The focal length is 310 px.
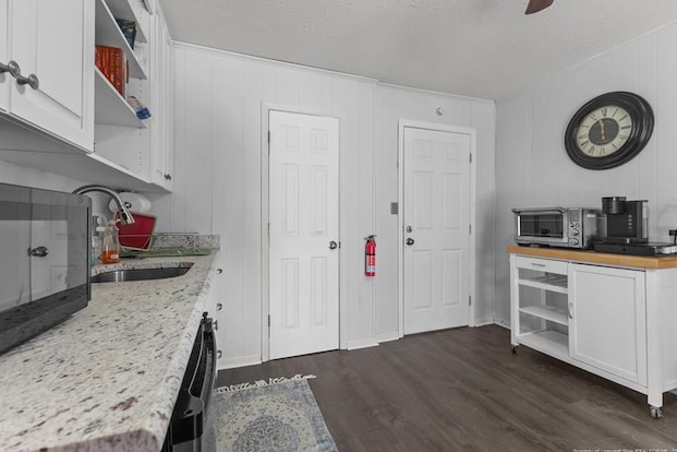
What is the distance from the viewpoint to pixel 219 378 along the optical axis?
7.64ft

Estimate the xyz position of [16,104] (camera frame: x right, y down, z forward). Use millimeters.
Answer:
(-659, -249, 645)

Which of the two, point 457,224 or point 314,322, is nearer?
point 314,322

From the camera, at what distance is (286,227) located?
2.68m

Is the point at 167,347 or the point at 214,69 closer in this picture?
the point at 167,347

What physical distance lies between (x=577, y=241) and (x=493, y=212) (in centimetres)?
125

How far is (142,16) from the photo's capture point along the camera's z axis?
5.09ft

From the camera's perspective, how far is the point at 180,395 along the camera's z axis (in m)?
0.63

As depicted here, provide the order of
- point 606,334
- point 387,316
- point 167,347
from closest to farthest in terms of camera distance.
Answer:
point 167,347, point 606,334, point 387,316

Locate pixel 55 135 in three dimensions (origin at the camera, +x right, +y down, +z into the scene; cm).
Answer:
(-70, -22, 77)

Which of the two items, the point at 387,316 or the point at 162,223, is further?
the point at 387,316

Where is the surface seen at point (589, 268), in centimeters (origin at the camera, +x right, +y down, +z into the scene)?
(174, 29, 214)

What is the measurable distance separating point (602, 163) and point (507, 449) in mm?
2253

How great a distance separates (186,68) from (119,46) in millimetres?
1154

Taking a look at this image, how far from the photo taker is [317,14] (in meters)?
2.00

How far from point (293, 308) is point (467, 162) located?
2.38 meters

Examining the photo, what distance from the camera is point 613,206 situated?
211 centimetres

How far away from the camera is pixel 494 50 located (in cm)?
243

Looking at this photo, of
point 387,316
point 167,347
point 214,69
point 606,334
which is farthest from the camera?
point 387,316

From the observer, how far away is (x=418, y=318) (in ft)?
10.4

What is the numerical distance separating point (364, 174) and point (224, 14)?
1.60 m

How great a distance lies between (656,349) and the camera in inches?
71.3

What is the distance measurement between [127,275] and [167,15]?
1687 mm
